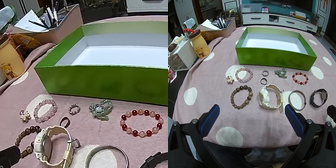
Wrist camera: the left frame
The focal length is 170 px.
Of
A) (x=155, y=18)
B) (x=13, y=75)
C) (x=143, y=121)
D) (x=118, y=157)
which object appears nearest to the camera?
(x=118, y=157)

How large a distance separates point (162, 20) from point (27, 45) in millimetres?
492

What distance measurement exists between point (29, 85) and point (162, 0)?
175.8 cm

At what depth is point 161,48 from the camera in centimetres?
39.0

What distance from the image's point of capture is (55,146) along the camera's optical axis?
26.7cm

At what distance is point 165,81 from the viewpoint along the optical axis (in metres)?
0.22

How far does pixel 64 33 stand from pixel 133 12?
1.53 metres

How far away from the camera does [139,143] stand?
0.22 metres

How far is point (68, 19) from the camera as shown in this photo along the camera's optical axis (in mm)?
625

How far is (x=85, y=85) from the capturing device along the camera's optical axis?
0.31 meters

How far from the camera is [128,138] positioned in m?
0.23

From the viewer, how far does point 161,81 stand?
226mm

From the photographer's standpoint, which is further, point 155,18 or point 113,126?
point 155,18

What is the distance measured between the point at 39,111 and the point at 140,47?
288 mm

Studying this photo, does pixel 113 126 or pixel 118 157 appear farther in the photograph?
pixel 113 126

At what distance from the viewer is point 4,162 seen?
138mm

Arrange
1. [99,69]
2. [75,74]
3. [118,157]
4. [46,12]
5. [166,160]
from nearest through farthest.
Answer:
[166,160] → [118,157] → [99,69] → [75,74] → [46,12]

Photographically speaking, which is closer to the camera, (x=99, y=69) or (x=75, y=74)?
(x=99, y=69)

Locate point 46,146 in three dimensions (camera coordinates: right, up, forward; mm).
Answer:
(-61, -89, 245)

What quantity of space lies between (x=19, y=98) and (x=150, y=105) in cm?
32.0

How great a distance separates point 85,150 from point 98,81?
0.373 ft

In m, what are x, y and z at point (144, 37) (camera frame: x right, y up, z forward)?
(0.144, 0.123, 0.404)

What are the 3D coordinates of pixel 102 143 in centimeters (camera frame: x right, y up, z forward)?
(2.5, -8.7, 24.0)
